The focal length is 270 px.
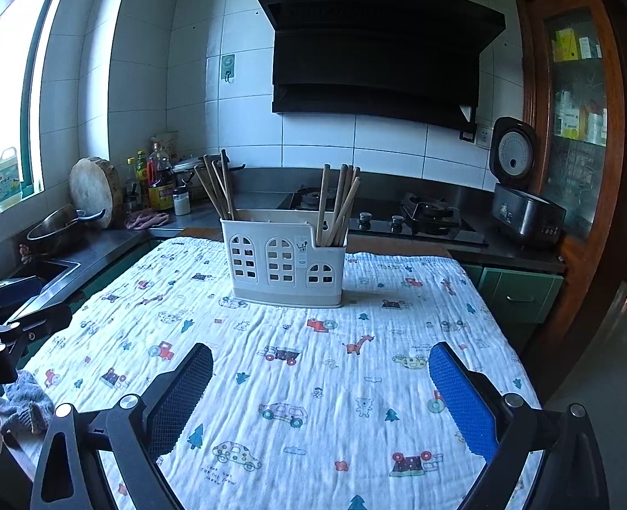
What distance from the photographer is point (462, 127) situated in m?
0.954

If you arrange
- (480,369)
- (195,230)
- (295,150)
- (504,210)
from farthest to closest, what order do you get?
(295,150)
(504,210)
(195,230)
(480,369)

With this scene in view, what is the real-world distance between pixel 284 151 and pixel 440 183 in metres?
0.739

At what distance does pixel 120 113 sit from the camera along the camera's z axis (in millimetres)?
823

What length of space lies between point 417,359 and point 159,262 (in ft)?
1.894

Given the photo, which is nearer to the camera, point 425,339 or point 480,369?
point 480,369

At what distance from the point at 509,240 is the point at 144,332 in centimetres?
114.4

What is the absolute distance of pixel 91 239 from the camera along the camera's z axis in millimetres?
748

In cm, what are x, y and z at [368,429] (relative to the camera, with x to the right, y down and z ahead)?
(5.7, 18.0, 23.3)

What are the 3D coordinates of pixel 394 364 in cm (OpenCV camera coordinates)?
(10.4, 14.1, 31.6)

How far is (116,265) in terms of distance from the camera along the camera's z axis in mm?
686

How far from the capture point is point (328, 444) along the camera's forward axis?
218 mm

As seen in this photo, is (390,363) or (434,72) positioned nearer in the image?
(390,363)

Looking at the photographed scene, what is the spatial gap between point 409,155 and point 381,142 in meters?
0.141

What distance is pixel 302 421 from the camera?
0.799ft

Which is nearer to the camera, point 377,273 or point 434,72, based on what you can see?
point 377,273

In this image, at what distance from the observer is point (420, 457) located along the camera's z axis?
0.640ft

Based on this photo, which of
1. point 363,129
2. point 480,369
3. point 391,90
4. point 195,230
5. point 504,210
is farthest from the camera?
point 363,129

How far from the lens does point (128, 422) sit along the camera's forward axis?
0.051m

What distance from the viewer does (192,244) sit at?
2.162ft

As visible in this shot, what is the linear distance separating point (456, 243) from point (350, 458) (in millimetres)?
742

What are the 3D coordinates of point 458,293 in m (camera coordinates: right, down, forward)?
(0.288, 0.073, 0.474)

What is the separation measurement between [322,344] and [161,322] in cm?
25.9
